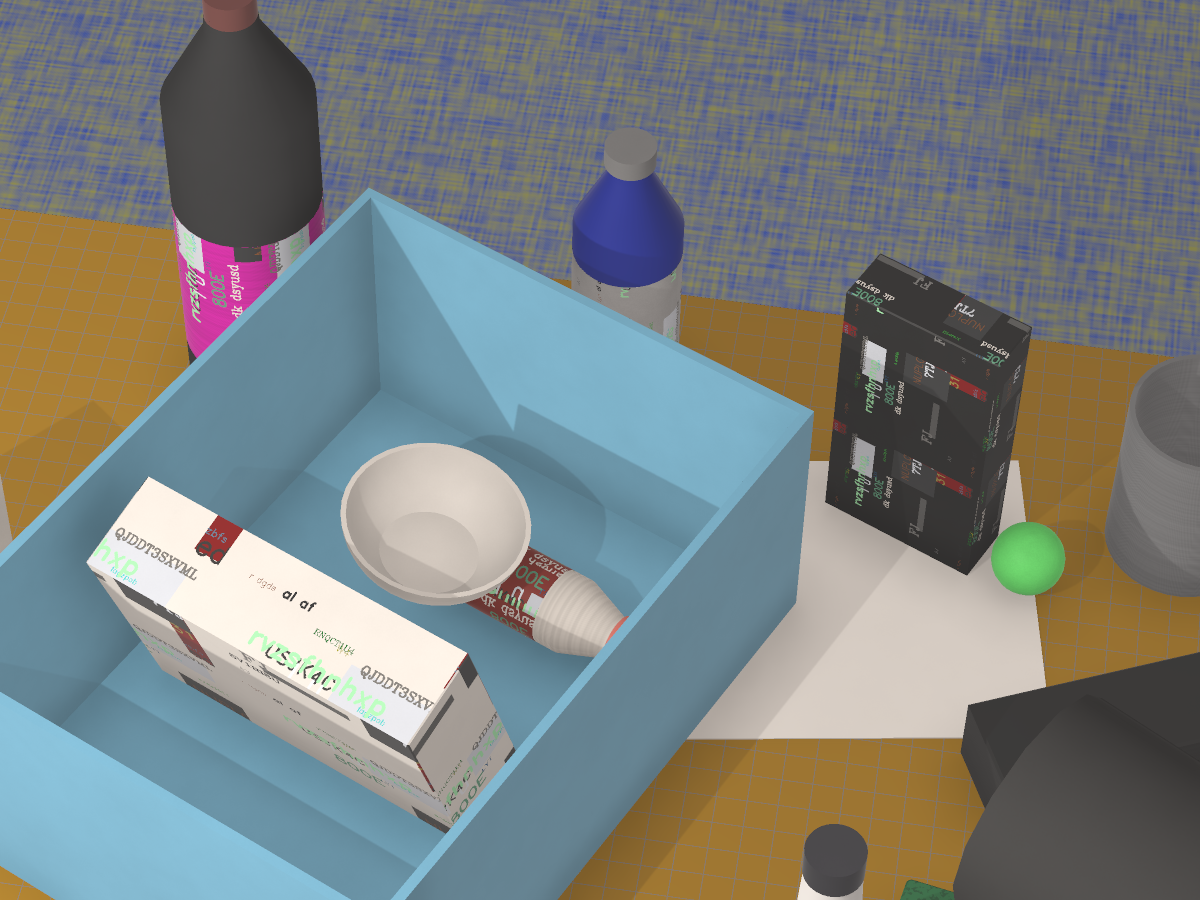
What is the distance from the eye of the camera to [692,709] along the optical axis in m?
1.935

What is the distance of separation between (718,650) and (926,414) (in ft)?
0.585

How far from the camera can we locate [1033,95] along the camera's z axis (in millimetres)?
3405

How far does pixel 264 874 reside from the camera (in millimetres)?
1701

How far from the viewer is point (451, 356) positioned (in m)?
2.042

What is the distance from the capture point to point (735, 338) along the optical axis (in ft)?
7.046

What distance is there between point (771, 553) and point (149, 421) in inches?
13.85

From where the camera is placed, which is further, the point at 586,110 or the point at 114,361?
the point at 586,110

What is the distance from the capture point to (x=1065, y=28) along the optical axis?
3.468 m

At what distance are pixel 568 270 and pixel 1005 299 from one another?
40.9cm

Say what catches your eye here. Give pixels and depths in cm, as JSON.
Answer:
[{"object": "bowl", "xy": [435, 523], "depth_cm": 197.6}, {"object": "bottle", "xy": [238, 165], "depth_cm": 192.8}]

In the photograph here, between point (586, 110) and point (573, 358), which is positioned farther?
point (586, 110)

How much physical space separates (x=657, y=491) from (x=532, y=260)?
126.1 cm

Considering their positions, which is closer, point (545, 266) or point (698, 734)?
point (698, 734)

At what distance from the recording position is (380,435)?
2.087m

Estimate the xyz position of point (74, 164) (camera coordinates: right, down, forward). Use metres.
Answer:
(-0.504, -0.274, 3.324)

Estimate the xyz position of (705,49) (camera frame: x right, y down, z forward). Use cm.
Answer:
(10.5, -39.8, 344.0)

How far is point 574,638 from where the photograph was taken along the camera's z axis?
1953 mm
